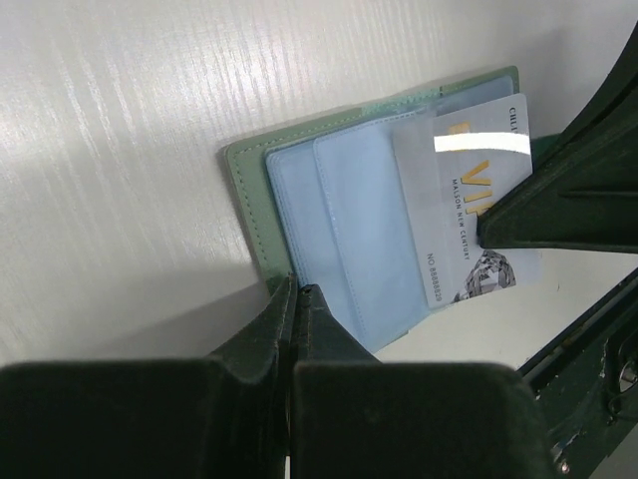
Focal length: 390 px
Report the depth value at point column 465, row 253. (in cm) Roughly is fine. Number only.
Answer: 18
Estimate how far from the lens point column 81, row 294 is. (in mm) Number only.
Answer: 117
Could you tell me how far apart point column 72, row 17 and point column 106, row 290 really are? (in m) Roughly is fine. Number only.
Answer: 0.08
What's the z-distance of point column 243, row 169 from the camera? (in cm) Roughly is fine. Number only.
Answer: 14
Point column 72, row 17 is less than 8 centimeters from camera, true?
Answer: No
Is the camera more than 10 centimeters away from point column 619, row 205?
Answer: Yes
